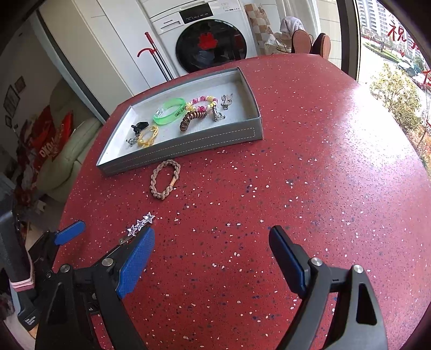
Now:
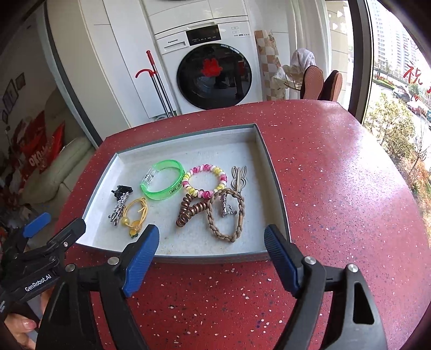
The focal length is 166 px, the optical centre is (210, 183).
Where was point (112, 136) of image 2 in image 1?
[122, 103]
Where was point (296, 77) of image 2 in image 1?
[287, 43]
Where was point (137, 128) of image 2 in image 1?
[145, 91]
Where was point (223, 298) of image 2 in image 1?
[216, 170]
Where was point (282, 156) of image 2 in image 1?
[262, 86]
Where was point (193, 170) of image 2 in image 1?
[192, 101]
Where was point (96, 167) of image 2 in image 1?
[112, 125]
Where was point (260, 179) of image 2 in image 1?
[242, 99]
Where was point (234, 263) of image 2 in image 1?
[224, 146]
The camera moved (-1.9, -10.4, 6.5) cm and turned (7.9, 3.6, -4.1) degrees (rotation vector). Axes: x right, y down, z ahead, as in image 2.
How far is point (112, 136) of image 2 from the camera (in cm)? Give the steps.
Match in image 1: (122, 103)
Lens distortion: too large to triangulate
Depth: about 46.7 cm
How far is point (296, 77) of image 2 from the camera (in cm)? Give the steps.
Match in image 1: (287, 43)
Lens distortion: too large to triangulate
Depth: about 65.9 cm
